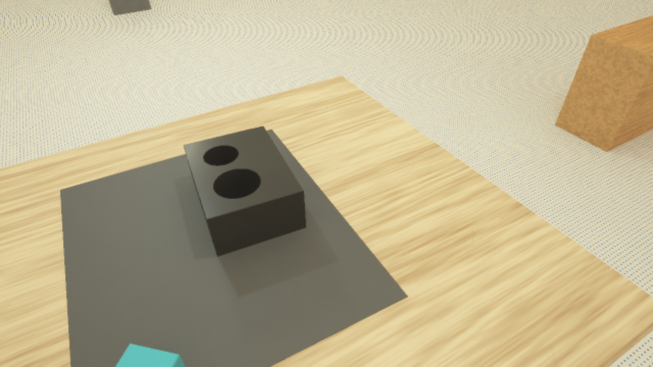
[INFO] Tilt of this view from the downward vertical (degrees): 50
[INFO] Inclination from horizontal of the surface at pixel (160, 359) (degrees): 0
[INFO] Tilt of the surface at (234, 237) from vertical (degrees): 0
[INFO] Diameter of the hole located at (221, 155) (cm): 3.6
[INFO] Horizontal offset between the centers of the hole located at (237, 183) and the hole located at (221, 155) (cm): 5.1
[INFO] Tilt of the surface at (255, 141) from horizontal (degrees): 0
